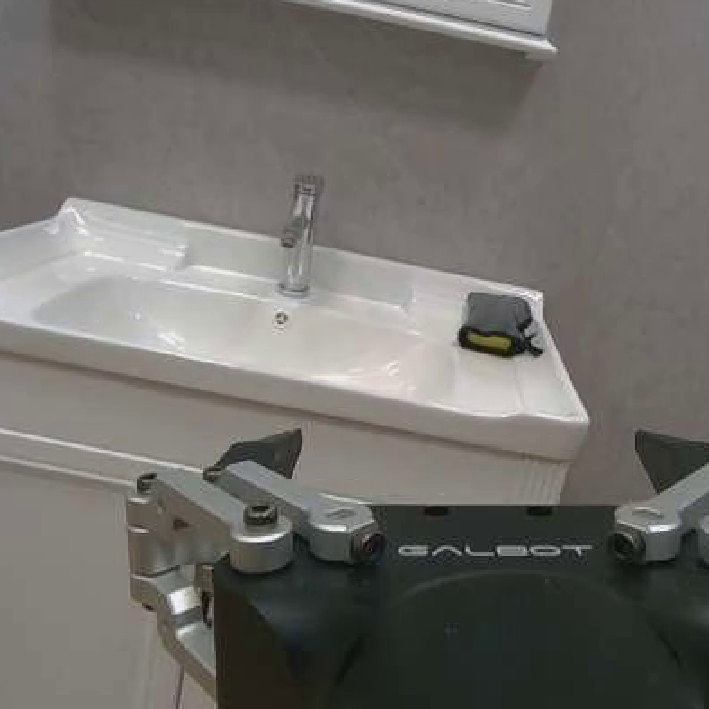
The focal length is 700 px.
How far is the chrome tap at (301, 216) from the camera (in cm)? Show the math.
Actual size ≈ 19.3 cm
Edge pixels: (290, 296), (307, 174)
Size in pixels = √((307 - 290)² + (296 - 174)²) = 123 px
Depth = focal length · actual size / size in pixels = 700 · 19.3 / 123 = 109.8 cm
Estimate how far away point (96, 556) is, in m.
0.784
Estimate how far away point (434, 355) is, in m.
1.002
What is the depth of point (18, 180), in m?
1.147
